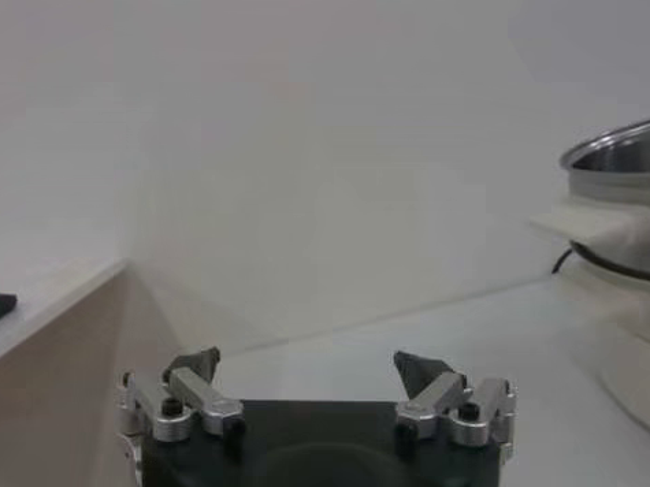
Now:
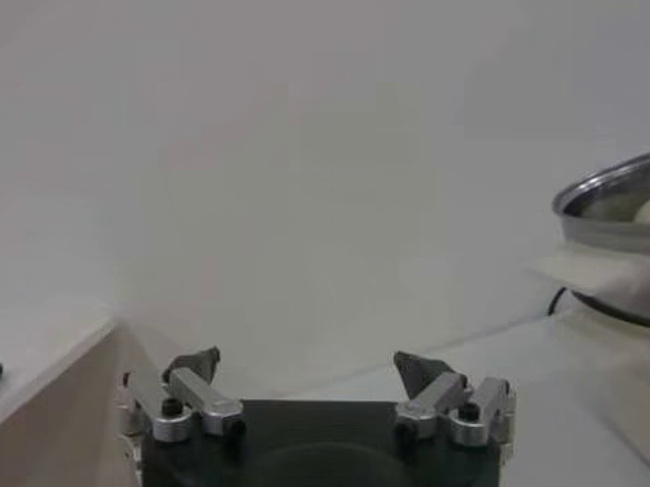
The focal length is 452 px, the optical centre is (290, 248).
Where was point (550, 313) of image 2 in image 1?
[554, 272]
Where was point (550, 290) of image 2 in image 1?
[556, 250]
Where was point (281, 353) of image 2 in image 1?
[284, 302]
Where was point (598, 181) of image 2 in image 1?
[611, 140]
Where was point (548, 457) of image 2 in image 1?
[534, 406]
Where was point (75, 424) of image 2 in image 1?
[85, 360]
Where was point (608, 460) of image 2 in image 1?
[592, 410]
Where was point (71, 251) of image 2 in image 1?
[82, 191]
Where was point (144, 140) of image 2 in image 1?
[156, 82]
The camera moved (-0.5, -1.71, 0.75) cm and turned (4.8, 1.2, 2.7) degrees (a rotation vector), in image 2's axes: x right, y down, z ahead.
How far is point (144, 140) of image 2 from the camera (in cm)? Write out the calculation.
Match in image 1: (156, 82)
Lens distortion: small
Without the rotation = (156, 82) rotated by (-4.8, -1.2, -2.7) degrees = (143, 129)
Shift in y = 129 - 140 = -11 px
Pixels from centre = 129 - 248 = -119 px
Depth = (focal length * move down - pixels from centre * move ahead) / shift = (452 * (-1.71) - (-119) * 0.75) / (-11) = (-772.92 - (-89.25)) / (-11) = -683.67 / (-11) = 62.2 cm
